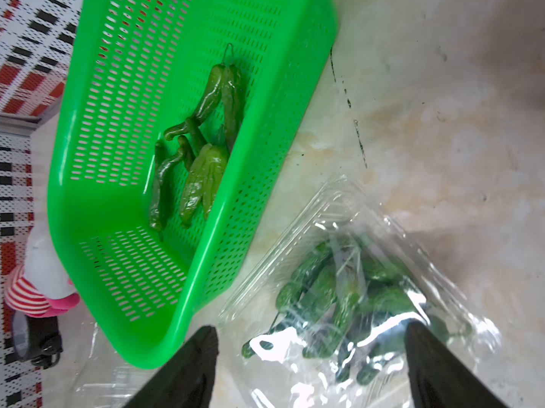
what sideways move puts the gripper in line with the green basket at column 157, row 29?
[A] right 18 centimetres
[B] left 18 centimetres

B

fingertips to the green basket at column 157, row 29, forward component along the gripper's axis only?
[A] 62 centimetres
[B] 29 centimetres
[C] 133 centimetres
[D] 284 centimetres

B

